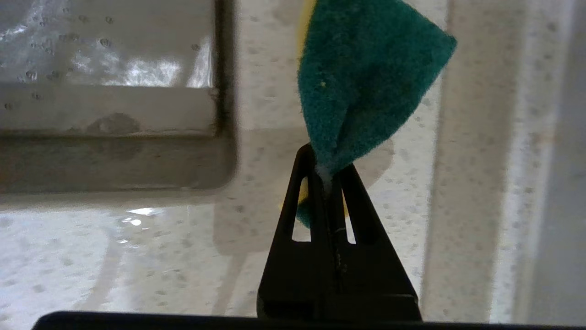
- How far do you reckon the surface at [122, 94] is from the surface at [255, 261]? Use millimetres.
- 261 millimetres or so.
- is the surface at [239, 206] closer than 71 millimetres to the camera
Write 1 for yes and 0 for no.
- 0
- Which is at less depth: the surface at [51, 104] or the surface at [204, 227]?
- The surface at [204, 227], I think.
